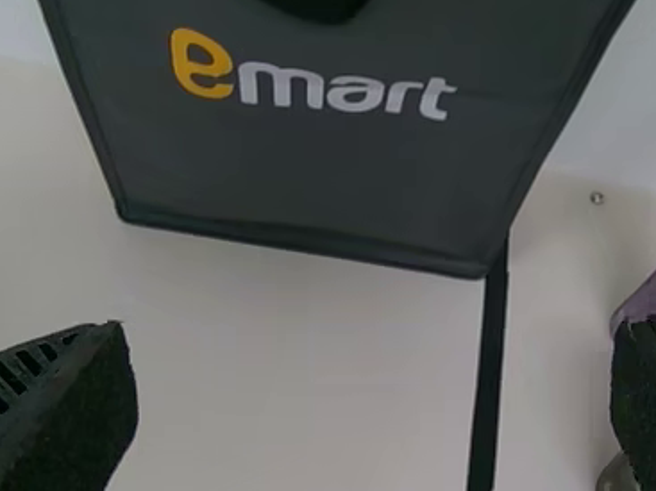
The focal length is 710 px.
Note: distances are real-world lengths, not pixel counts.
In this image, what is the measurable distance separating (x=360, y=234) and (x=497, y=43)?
0.216 m

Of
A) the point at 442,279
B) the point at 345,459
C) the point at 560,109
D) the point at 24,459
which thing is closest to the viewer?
the point at 24,459

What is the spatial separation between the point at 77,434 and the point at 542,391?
18.24 inches

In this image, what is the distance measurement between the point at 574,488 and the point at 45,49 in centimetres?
54.3

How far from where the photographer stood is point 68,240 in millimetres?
555

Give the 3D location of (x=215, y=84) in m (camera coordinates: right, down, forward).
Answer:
(-0.059, -0.086, 0.397)

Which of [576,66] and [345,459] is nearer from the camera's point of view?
[576,66]

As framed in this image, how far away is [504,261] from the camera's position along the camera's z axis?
568 mm

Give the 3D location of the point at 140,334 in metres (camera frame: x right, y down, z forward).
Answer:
(-0.132, 0.064, 0.519)

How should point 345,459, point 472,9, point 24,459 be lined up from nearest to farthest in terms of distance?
point 24,459 < point 472,9 < point 345,459

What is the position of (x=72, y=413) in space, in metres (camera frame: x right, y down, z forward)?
(-0.034, 0.023, 0.098)

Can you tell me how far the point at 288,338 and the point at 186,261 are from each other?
3.92 inches

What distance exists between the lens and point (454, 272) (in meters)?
0.548

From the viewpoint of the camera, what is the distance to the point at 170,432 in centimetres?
48.3

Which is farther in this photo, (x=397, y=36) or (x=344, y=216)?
(x=344, y=216)

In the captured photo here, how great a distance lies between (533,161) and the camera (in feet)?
1.407

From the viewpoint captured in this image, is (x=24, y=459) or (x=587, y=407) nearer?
(x=24, y=459)

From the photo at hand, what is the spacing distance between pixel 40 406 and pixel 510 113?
0.340 m

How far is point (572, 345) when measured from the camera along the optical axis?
0.532 meters

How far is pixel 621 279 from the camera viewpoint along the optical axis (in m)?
0.565

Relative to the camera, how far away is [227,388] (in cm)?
50.1

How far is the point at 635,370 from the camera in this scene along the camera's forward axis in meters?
0.099

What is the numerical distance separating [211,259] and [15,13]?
9.70 inches
